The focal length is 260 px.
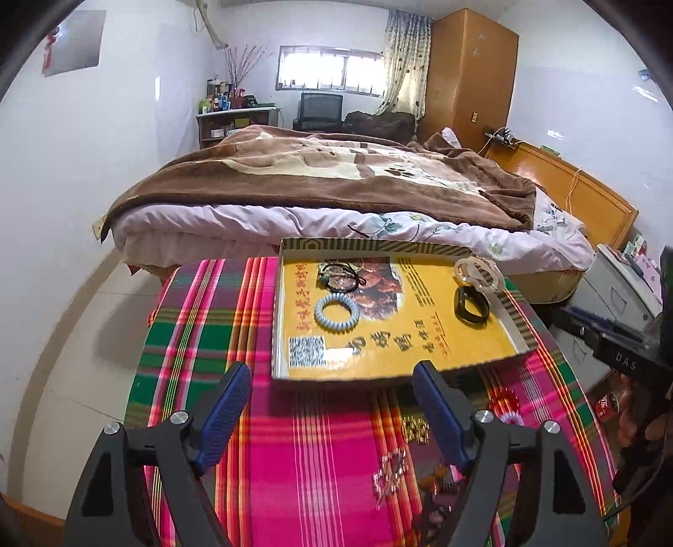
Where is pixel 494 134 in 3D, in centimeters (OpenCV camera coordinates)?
(129.8, -129.6, 149.5)

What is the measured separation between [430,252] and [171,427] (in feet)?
1.41

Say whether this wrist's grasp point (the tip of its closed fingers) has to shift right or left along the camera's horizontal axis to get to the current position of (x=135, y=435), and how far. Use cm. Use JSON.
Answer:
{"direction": "left", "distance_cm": 6.5}

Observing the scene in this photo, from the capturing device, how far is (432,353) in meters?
0.28

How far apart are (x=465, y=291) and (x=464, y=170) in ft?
4.74

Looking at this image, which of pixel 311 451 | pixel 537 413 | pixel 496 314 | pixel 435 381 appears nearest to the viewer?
pixel 435 381

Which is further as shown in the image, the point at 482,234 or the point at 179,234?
the point at 482,234

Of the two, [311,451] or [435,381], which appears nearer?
[435,381]

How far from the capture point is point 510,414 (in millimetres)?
206

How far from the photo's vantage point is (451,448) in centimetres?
6.7

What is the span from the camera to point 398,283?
1.208 ft

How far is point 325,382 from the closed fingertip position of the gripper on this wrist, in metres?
0.09

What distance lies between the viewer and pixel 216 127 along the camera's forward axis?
197.7 centimetres

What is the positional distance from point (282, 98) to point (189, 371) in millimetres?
2828

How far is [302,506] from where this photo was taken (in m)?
0.15

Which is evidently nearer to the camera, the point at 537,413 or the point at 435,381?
the point at 435,381

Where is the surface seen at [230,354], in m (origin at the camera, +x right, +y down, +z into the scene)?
(-0.111, 0.065, 0.259)

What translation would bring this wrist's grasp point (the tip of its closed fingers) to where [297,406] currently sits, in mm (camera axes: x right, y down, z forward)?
(-34, 70, 94)

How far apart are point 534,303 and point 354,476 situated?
1.03 metres

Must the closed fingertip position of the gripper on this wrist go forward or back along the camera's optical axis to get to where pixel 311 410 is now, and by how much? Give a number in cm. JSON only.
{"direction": "forward", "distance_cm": 9.3}

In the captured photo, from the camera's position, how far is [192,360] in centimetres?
24.4

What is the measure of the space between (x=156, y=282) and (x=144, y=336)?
0.33 m

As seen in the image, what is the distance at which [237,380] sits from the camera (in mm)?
99

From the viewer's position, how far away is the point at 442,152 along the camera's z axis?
1.63 m

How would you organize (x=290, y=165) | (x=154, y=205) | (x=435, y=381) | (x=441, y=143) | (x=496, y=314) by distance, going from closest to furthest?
(x=435, y=381), (x=496, y=314), (x=154, y=205), (x=290, y=165), (x=441, y=143)

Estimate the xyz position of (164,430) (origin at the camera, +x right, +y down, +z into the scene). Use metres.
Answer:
(-0.054, 0.044, 0.061)

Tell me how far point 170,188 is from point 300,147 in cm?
72.8
